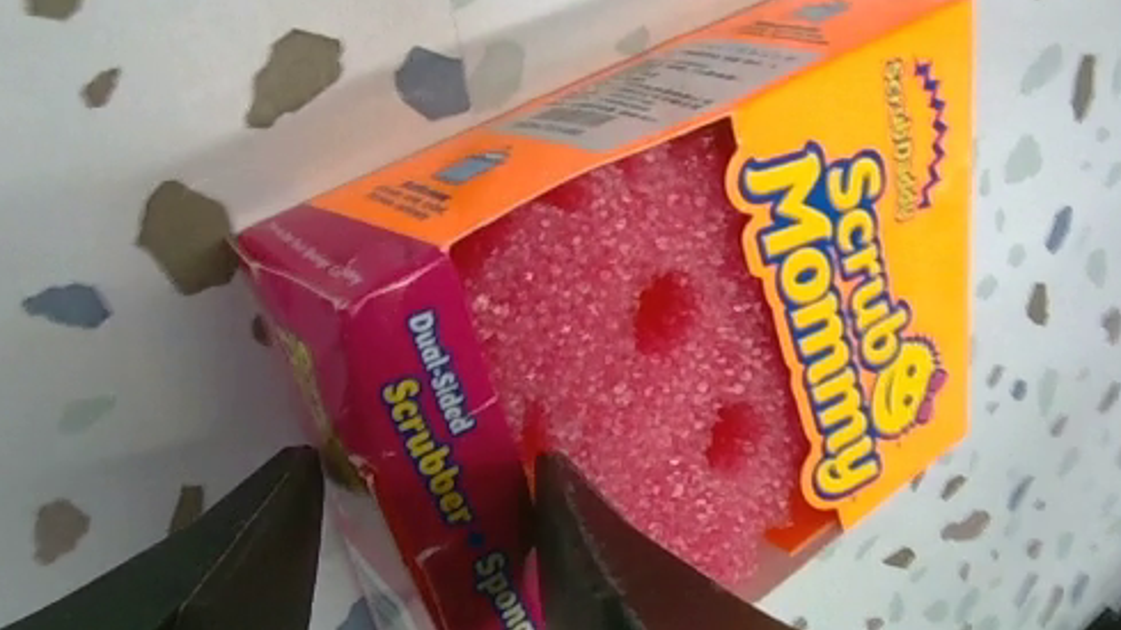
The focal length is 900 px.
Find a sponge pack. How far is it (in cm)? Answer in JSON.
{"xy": [679, 276], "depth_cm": 14.6}
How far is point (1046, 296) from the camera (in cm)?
29.9
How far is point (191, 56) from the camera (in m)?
0.134
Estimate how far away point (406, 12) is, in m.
0.150
